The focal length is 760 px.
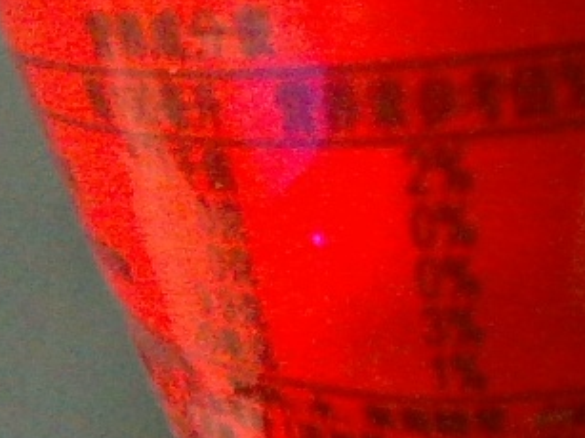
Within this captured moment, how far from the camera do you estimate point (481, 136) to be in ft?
0.16

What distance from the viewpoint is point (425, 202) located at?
0.167ft

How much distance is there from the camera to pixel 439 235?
51 millimetres

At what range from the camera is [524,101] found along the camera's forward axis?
0.05 meters

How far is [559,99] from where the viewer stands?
0.05m

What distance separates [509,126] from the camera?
49mm

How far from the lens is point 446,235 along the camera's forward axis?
0.168 ft
